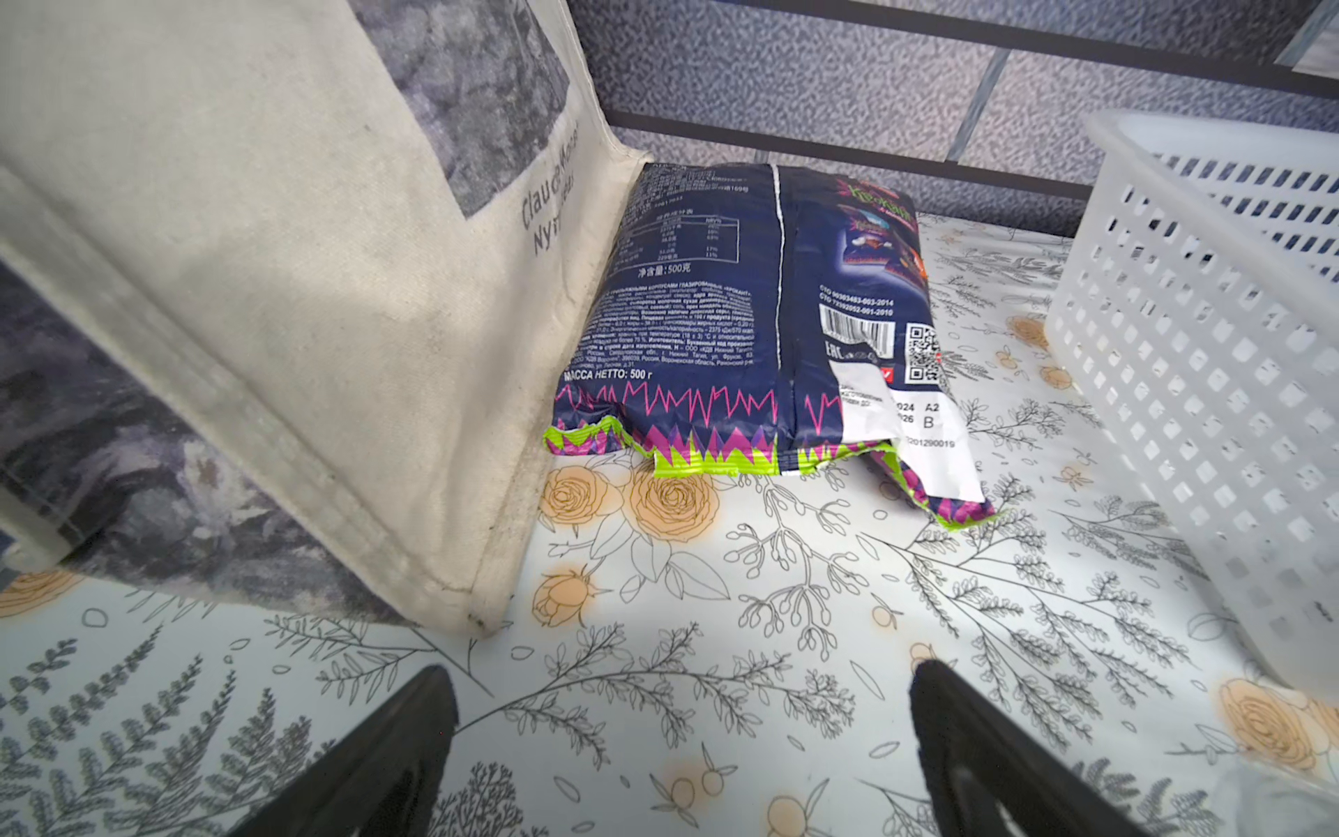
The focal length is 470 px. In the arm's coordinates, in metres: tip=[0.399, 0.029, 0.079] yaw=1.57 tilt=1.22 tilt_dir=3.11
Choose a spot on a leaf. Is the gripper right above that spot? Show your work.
Leaf: pixel (704, 585)
Going straight down, the gripper lands at: (657, 749)
Gap right in the image ≈ 0.016 m
Gap up in the image ≈ 0.048 m
Image right, in the arm's axes = (cos(yaw), sin(yaw)) = (cos(1.57), sin(1.57)) = (0.001, 1.000)
Image up, in the arm's axes = (-sin(yaw), cos(yaw)) = (-1.000, 0.001)
Move = gap right * image right + gap up * image up = 0.016 * (0.001, 1.000) + 0.048 * (-1.000, 0.001) = (-0.048, 0.016) m
New position = tip + move = (0.399, 0.029) + (-0.048, 0.016) = (0.351, 0.045) m
Length of the move = sqrt((-0.048)^2 + 0.016^2) = 0.051 m
Lined up (within 0.02 m)? 0.051 >= 0.02, so no
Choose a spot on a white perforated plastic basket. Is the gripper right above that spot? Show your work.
White perforated plastic basket: pixel (1192, 323)
Going straight down, the gripper lands at: (657, 749)
Gap right in the image ≈ 0.206 m
Gap up in the image ≈ 0.124 m
Image right, in the arm's axes = (cos(yaw), sin(yaw)) = (cos(1.57), sin(1.57)) = (0.001, 1.000)
Image up, in the arm's axes = (-sin(yaw), cos(yaw)) = (-1.000, 0.001)
Move = gap right * image right + gap up * image up = 0.206 * (0.001, 1.000) + 0.124 * (-1.000, 0.001) = (-0.124, 0.206) m
New position = tip + move = (0.399, 0.029) + (-0.124, 0.206) = (0.275, 0.235) m
Length of the move = sqrt((-0.124)^2 + 0.206^2) = 0.240 m
Lined up (within 0.02 m)? 0.240 >= 0.02, so no
